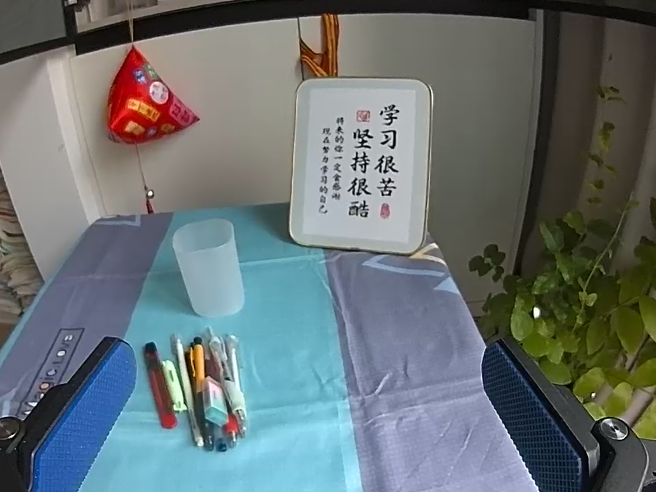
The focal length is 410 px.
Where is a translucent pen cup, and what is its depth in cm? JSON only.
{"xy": [207, 256], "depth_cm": 43.2}
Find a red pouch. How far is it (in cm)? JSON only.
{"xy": [144, 111], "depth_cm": 72.0}
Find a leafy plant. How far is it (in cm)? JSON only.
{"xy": [591, 323], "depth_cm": 54.3}
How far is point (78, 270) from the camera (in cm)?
57.2
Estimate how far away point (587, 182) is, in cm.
75.1
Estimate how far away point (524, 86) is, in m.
0.818
